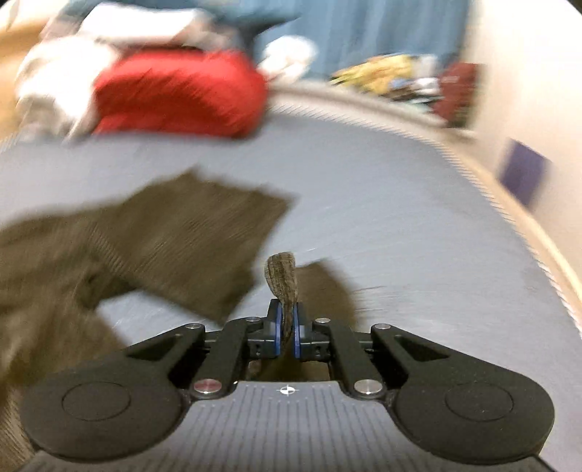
### Say the depth of pixel 251,163. Give it in cm. A rough figure will do.
Roughly 62 cm.

### So which is further, pixel 459,332 or pixel 190,90?
I think pixel 190,90.

### Where in the image do you see the pants, and how far from the camera (in cm)?
163,232, 34 cm

